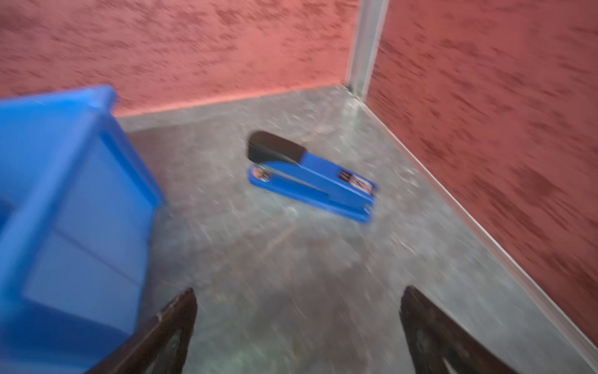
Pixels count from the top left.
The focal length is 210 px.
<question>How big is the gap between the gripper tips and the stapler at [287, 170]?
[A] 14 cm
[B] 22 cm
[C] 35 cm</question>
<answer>[A] 14 cm</answer>
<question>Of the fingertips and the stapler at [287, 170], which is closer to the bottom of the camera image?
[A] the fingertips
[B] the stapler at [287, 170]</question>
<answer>[A] the fingertips</answer>
